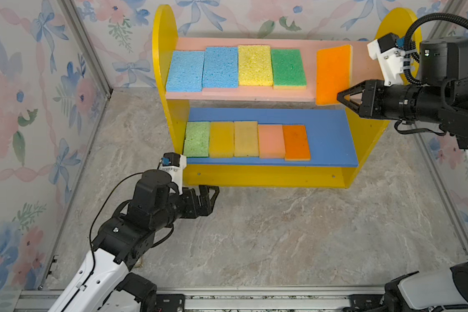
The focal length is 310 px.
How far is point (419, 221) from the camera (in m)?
0.90
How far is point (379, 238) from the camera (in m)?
0.87
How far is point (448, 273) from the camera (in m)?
0.51
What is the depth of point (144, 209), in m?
0.57
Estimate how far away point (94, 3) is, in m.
0.98
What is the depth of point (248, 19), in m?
1.04
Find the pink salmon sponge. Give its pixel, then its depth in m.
(272, 141), 0.870 m
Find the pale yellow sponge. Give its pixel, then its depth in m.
(245, 132), 0.898 m
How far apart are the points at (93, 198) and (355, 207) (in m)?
0.79
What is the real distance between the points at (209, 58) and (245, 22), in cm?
39.6
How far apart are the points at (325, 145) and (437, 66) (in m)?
0.47
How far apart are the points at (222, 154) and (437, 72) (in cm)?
55.0
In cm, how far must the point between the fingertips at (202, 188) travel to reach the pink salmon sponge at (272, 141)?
23.6
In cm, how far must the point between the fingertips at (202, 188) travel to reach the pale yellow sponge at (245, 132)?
21.3
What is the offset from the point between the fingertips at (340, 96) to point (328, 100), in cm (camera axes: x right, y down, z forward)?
-2.3, 0.8, 0.5
